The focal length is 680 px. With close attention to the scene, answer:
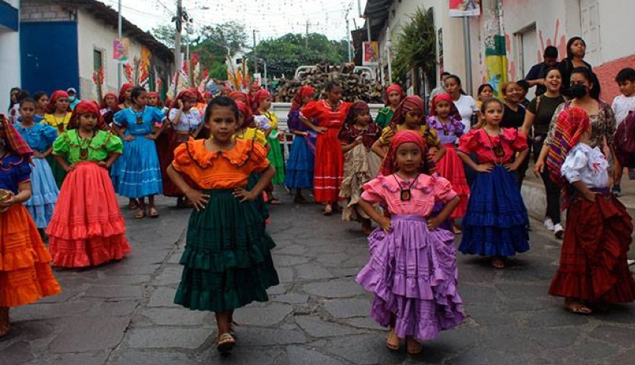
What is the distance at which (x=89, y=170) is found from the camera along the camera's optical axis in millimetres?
7427

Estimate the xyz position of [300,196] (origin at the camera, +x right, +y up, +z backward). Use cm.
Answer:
(-29, -24, -1188)

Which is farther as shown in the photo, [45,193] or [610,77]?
[610,77]

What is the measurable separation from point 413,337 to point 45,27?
2394 cm

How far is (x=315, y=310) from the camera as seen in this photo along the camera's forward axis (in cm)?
546

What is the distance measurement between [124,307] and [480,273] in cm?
329

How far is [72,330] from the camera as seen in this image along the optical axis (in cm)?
502

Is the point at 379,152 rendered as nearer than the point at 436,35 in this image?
Yes

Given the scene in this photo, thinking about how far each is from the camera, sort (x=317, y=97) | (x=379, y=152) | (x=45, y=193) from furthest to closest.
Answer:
(x=317, y=97) → (x=45, y=193) → (x=379, y=152)

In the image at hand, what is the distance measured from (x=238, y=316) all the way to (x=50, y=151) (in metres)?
4.87

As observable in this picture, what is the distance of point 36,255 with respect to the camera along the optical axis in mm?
5160

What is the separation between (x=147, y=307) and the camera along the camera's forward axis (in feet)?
18.3

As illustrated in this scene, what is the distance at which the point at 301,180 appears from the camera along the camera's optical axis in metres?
11.6

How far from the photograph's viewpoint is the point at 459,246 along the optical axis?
6.90 metres

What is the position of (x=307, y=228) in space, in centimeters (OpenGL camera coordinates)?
(-14, -62, -928)

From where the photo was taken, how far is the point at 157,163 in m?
10.5

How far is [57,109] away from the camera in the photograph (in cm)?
975

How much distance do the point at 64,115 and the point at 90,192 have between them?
2.93 metres

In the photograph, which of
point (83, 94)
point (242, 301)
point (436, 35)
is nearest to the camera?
point (242, 301)

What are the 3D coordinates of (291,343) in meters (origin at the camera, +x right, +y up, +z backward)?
(-0.18, -1.11, -4.72)

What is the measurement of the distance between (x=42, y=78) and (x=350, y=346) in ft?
76.5

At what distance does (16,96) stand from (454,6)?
793 centimetres

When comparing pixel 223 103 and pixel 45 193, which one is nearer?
pixel 223 103
